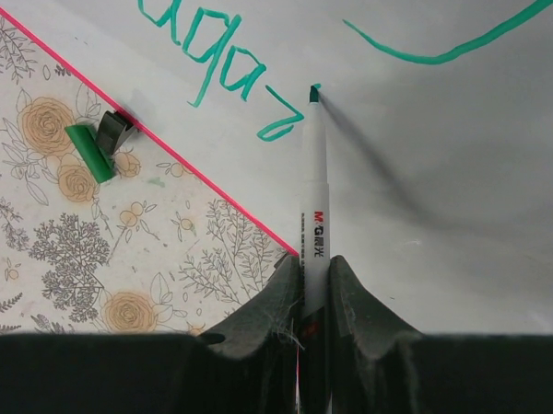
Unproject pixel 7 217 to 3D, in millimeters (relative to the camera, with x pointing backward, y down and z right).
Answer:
(-309, 8, -194)

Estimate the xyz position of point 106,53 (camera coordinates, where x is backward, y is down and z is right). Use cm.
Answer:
(-25.2, -9.2, -10.1)

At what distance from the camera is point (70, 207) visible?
0.302m

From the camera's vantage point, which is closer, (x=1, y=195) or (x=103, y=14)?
(x=103, y=14)

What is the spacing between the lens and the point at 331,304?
0.119 meters

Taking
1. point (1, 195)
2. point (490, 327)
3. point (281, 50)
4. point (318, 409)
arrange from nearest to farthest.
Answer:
1. point (318, 409)
2. point (281, 50)
3. point (490, 327)
4. point (1, 195)

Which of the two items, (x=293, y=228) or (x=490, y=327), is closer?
(x=293, y=228)

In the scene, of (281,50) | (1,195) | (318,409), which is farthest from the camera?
(1,195)

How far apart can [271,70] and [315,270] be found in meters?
0.164

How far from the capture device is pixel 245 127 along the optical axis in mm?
261

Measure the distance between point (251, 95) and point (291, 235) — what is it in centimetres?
9.4

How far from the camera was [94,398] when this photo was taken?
32mm

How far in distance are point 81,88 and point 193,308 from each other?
0.568ft

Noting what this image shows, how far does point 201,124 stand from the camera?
10.00 inches

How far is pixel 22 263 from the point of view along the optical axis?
31.6 cm

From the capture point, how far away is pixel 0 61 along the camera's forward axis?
0.929 ft

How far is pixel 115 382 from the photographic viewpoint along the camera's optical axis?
0.032m

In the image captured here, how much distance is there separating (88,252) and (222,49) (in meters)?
0.178

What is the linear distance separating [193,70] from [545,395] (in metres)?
0.255

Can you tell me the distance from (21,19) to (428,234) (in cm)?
29.8

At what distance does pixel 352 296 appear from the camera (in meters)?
0.099

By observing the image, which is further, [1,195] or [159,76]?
[1,195]

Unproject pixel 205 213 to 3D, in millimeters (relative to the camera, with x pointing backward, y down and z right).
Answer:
(-292, 5, -50)
